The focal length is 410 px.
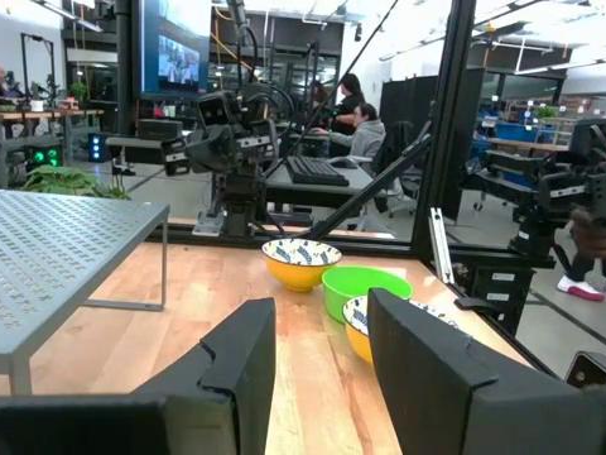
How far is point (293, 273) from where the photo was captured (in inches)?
23.37

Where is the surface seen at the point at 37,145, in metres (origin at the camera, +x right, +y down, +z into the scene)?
(-2.976, -0.913, 4.383)

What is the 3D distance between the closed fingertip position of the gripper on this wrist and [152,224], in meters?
0.35

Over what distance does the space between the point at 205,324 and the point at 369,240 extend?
44.7 cm

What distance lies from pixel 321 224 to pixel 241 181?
0.575 ft

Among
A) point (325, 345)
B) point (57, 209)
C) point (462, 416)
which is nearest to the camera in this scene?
point (462, 416)

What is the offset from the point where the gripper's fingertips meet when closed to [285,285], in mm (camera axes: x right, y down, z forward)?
(-31, 67, 508)

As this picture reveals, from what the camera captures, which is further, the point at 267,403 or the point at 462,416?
the point at 267,403

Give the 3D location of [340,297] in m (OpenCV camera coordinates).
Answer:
(0.046, 0.089, 0.524)

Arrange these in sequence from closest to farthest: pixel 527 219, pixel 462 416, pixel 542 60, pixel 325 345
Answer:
pixel 462 416
pixel 325 345
pixel 527 219
pixel 542 60

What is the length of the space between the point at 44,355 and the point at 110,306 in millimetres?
116

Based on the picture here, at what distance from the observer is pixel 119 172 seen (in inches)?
46.05

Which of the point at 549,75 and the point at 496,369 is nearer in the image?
the point at 496,369

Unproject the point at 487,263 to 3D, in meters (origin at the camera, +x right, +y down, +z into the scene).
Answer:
(0.374, 0.073, 0.849)

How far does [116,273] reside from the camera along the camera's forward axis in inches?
23.94

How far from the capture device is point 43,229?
34.6 cm

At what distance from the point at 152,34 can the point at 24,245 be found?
3.183ft

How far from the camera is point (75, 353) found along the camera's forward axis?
40.7cm

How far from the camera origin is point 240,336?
0.08 meters

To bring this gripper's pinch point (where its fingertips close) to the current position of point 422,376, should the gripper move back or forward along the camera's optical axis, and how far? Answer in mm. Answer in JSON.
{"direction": "back", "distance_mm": 35}

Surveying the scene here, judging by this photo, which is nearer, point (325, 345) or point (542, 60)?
point (325, 345)

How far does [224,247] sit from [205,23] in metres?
1.07

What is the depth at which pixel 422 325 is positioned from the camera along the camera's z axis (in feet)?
0.27

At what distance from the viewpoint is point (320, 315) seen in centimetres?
55.3

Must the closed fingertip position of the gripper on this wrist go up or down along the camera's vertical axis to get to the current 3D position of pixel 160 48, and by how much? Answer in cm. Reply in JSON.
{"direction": "up", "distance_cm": 53.2}

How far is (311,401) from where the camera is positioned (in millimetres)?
384

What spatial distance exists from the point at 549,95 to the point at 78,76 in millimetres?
5685
